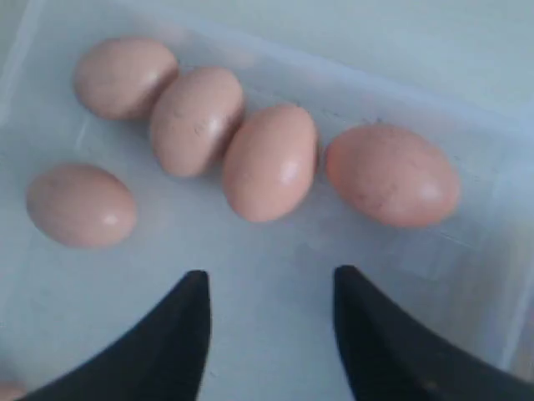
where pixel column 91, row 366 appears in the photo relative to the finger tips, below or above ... below
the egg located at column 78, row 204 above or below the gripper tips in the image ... above
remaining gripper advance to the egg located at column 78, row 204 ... 0.089 metres
